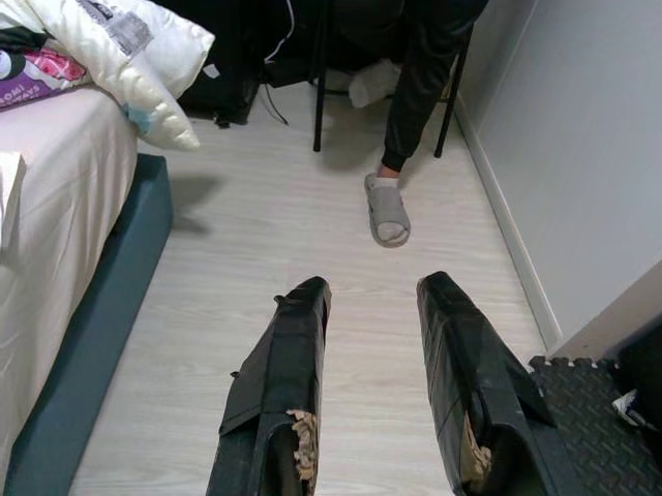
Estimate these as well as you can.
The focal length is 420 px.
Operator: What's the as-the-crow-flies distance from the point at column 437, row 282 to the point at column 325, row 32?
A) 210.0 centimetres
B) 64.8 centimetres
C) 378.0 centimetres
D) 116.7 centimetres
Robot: D
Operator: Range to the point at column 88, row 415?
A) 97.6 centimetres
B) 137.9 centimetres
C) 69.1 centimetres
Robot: C
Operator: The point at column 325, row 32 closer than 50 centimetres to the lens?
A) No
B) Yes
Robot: A
